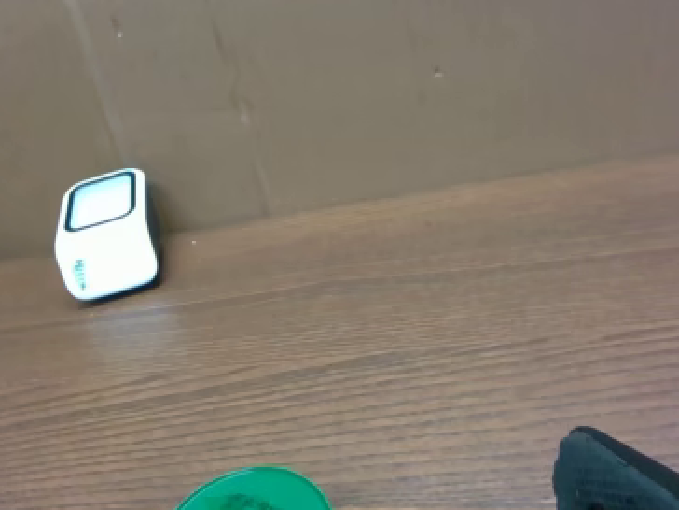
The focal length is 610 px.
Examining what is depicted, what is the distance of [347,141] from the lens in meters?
0.609

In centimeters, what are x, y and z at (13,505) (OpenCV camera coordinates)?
(-19.7, 15.2, 34.9)

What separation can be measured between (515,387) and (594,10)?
1.162 ft

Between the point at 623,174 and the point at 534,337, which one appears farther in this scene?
the point at 623,174

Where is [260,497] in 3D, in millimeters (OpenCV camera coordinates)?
(-29, 87, 219)

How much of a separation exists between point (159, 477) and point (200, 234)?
0.342 m

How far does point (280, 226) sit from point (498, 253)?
0.227 metres

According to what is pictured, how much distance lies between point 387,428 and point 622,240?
0.245 meters

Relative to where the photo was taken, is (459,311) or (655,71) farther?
(655,71)

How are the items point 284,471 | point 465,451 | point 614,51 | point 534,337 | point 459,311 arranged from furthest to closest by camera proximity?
point 614,51, point 459,311, point 534,337, point 465,451, point 284,471

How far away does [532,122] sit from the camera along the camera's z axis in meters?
0.588

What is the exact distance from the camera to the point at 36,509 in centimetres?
34.3

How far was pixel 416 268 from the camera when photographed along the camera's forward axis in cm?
49.7

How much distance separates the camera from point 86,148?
0.636m

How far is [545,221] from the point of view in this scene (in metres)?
0.523

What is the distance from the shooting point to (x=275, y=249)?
58.1cm

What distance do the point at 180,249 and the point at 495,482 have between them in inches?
16.47

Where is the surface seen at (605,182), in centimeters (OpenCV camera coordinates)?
(23.2, -6.5, 56.3)

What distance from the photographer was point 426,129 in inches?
23.58

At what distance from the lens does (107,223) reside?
0.542 meters

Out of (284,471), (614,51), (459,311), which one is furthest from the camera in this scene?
(614,51)

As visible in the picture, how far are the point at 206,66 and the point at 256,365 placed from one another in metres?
0.315

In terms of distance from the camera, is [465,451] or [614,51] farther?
[614,51]
